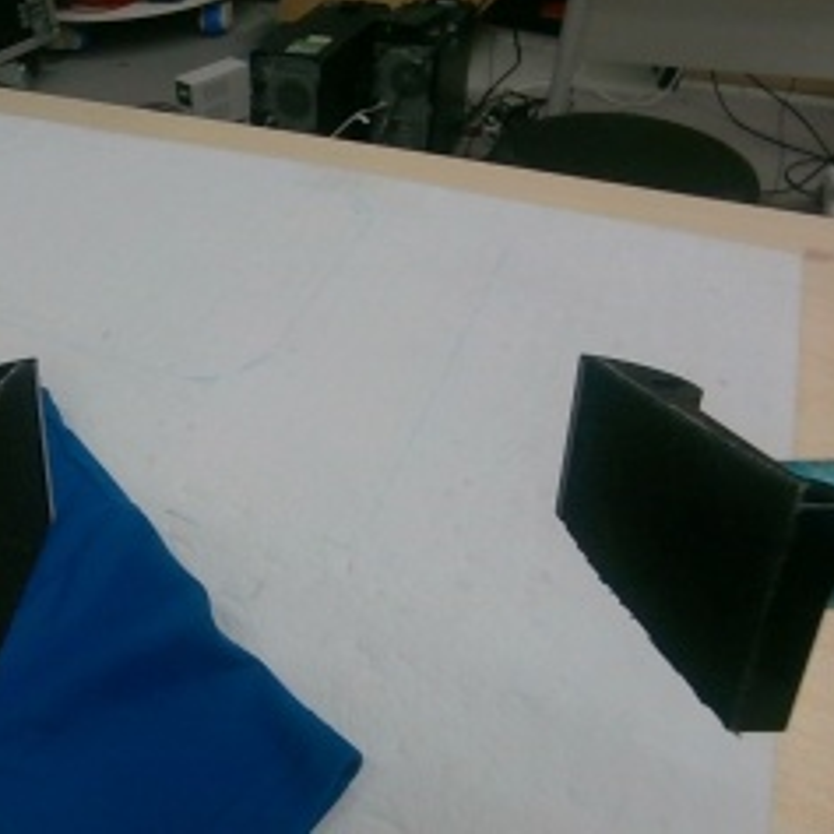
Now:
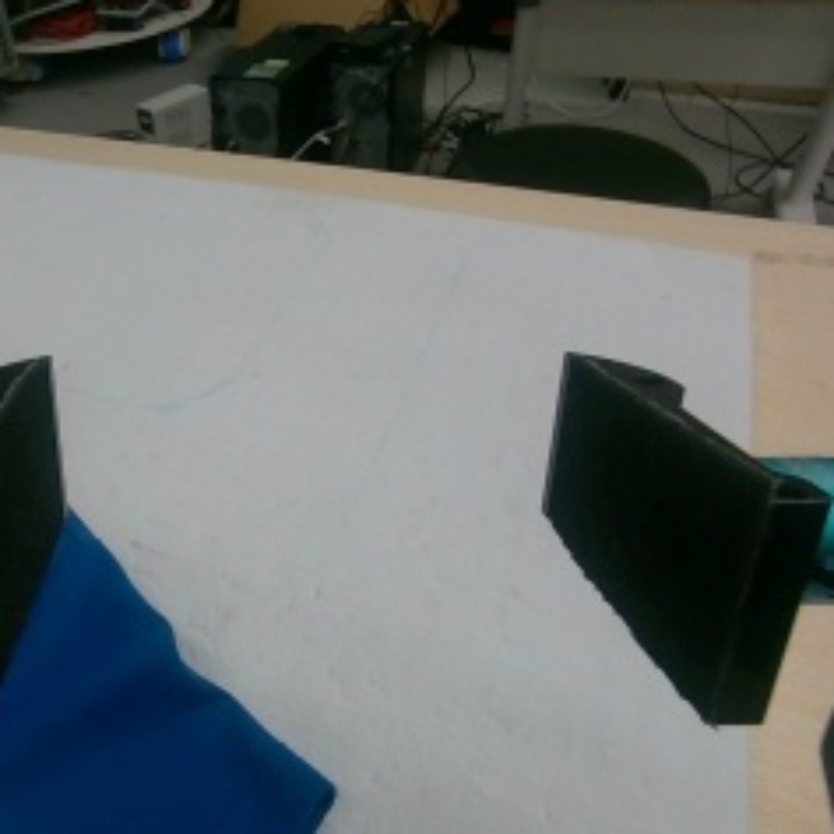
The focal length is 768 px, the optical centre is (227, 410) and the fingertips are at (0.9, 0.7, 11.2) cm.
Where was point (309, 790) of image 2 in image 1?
[336, 757]
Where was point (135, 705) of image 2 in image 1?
[167, 668]
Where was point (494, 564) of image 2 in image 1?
[525, 549]
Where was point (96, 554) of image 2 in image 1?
[132, 520]
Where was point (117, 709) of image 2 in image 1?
[149, 671]
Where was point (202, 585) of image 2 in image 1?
[236, 555]
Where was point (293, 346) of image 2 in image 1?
[331, 324]
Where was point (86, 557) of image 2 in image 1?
[120, 524]
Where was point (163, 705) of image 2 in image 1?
[192, 671]
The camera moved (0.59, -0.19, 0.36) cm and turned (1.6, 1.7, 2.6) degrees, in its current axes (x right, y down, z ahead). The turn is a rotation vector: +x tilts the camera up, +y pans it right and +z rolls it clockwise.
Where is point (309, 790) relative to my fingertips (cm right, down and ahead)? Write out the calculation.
In image 1: (336, 757)
Lens distortion: small
Without the rotation = (336, 757) rotated by (-1.6, -1.7, -2.6) degrees = (330, 777)
Disparity in x = 330 - 309 = 21 px
Pixels from centre = 330 - 227 = 103 px
Depth = (focal length × move right - pixels from centre × move ahead) / disparity = (768 × 0.59 - 103 × 0.36) / 21 = (453.12 - 37.08) / 21 = 416.04 / 21 = 19.8 cm
Right of the camera = (x - centre x) × depth / focal length = (309 - 227) × 19.8 / 768 = 2.1 cm
Down from the camera = (y - centre y) × depth / focal length = (790 - 410) × 19.8 / 768 = 9.8 cm
From the fingertips = (right, down, depth) - fingertips = (2.1, 9.8, 19.8) - (0.9, 0.7, 11.2) = (1.2, 9.1, 8.6) cm
Is that point where the fingertips would close? no
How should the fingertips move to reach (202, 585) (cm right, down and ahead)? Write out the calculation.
In image 1: (236, 555)
Lens distortion: small
Without the rotation = (236, 555) rotated by (-1.6, -1.7, -2.6) degrees = (220, 577)
Disparity in x = 220 - 202 = 18 px
Pixels from centre = 220 - 227 = -7 px
Depth = (focal length × move right - pixels from centre × move ahead) / disparity = (768 × 0.59 - (-7) × 0.36) / 18 = (453.12 - (-2.52)) / 18 = 455.64 / 18 = 25.3 cm
Right of the camera = (x - centre x) × depth / focal length = (202 - 227) × 25.3 / 768 = -0.8 cm
Down from the camera = (y - centre y) × depth / focal length = (585 - 410) × 25.3 / 768 = 5.8 cm
From the fingertips = (right, down, depth) - fingertips = (-0.8, 5.8, 25.3) - (0.9, 0.7, 11.2) = (-1.7, 5.1, 14.1) cm
Is that point where the fingertips would close? no
